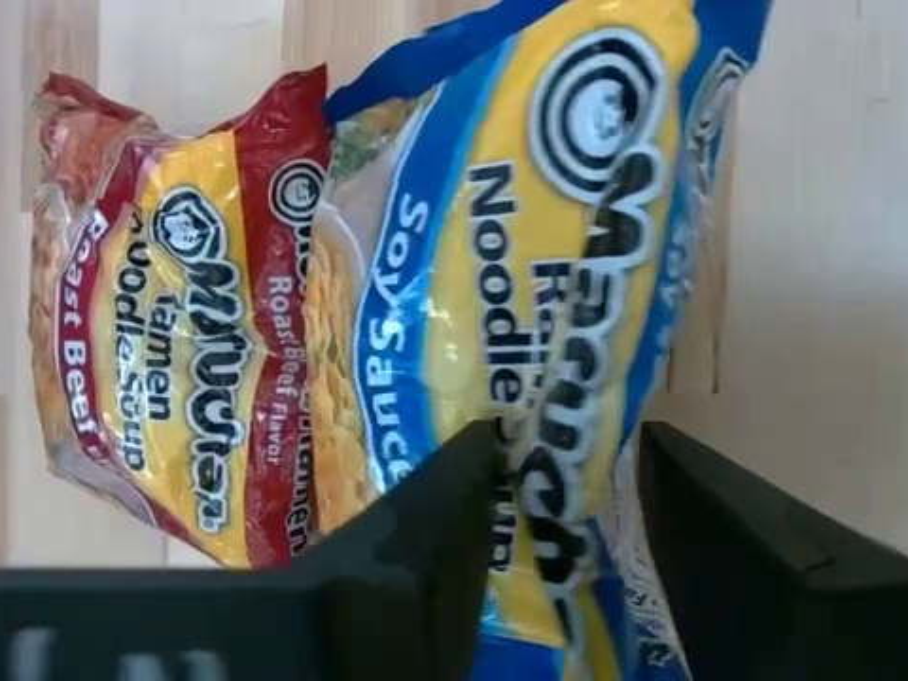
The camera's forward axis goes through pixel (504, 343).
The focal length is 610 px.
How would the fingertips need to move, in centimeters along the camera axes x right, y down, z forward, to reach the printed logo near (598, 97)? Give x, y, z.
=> (0.2, -5.4, -2.3)
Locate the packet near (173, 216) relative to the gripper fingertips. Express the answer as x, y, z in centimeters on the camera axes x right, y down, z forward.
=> (-8.9, -4.8, 3.0)
